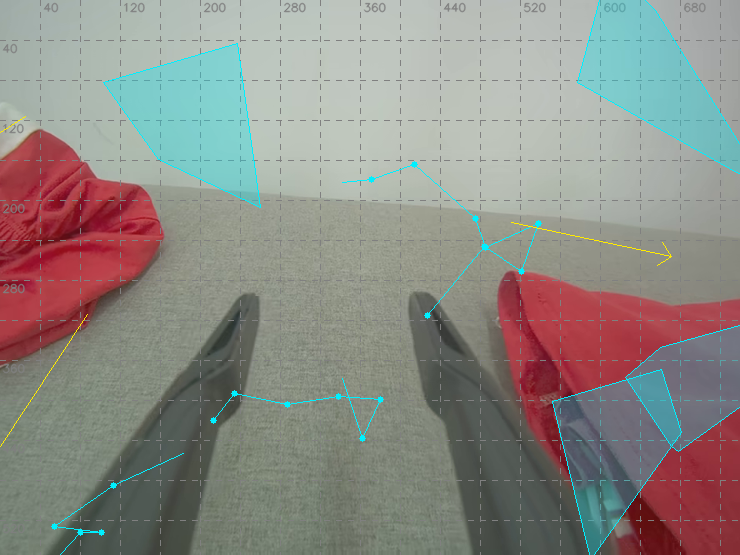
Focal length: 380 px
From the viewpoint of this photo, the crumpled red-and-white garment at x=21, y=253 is 7.8 in away.
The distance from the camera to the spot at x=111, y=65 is 19.0 in.
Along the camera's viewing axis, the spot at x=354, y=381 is 8.1 in out.
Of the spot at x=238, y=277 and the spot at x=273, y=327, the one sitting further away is the spot at x=238, y=277.
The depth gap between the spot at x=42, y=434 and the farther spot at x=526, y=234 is 10.2 in.
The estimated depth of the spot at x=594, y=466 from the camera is 6.9 in.
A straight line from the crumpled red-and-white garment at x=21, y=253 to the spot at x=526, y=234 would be 17.0 in long.
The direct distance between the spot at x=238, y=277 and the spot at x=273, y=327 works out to 2.3 in.
